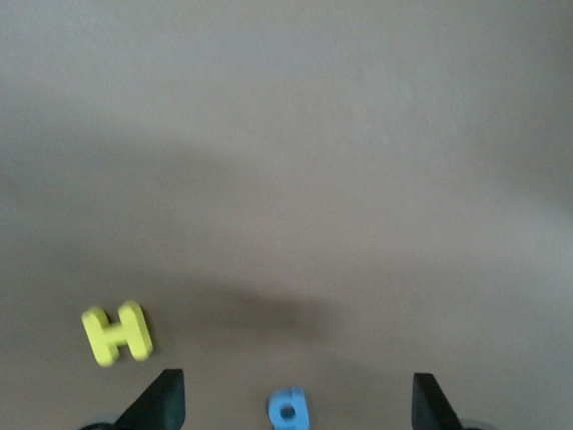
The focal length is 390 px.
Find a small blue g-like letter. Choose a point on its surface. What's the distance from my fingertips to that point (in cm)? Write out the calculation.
Where the fingertips would meet: pixel (299, 391), depth ~ 16.4 cm
Small blue g-like letter: pixel (288, 406), depth ~ 24.3 cm
Ahead = object depth - fingertip depth = 24.3 - 16.4 = 7.9 cm
Right of the fingertips ~ -1.2 cm
Down from the fingertips ~ 3.9 cm
Distance = sqrt(ahead**2 + right**2 + down**2) = sqrt(7.9**2 + (-1.2)**2 + 3.9**2) = 8.9 cm
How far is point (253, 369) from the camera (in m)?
0.238
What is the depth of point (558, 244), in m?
0.235
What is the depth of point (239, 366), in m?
0.236
